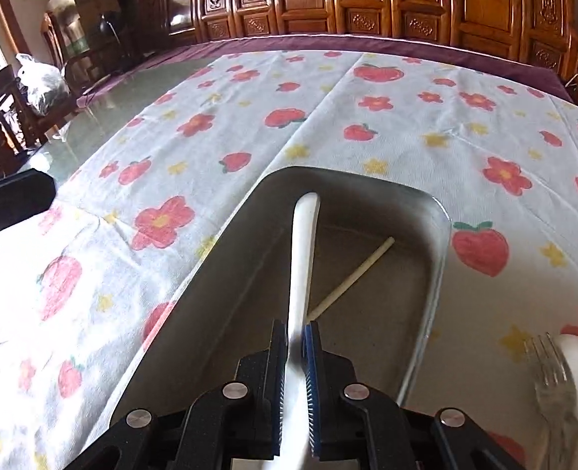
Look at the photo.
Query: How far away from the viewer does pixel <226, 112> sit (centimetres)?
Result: 40.3 centimetres
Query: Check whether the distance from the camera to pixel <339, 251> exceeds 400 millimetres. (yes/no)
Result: No
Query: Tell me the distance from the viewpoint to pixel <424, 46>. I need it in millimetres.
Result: 817 millimetres
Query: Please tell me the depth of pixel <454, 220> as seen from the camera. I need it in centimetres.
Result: 22.2 centimetres
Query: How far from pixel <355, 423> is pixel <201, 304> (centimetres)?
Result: 12.1 centimetres
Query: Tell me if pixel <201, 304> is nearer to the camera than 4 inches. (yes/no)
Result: No
